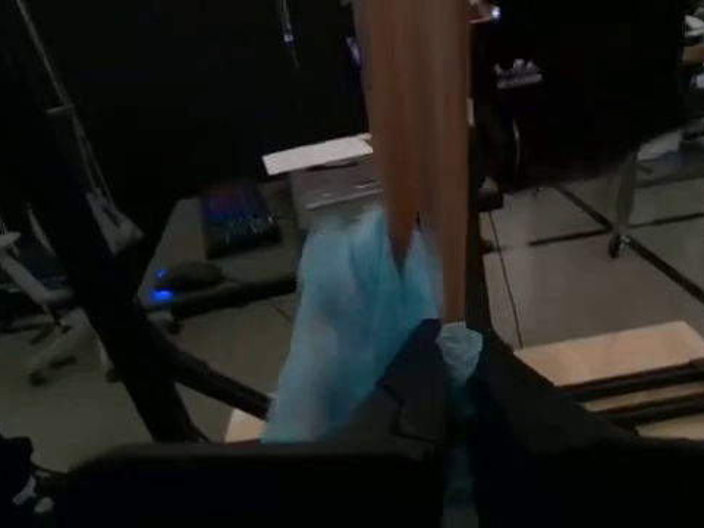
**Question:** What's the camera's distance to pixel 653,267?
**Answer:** 7.4 feet

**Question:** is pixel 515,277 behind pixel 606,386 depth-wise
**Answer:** Yes

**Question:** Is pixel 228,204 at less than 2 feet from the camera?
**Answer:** No

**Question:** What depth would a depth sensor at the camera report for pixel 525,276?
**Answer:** 7.9 feet

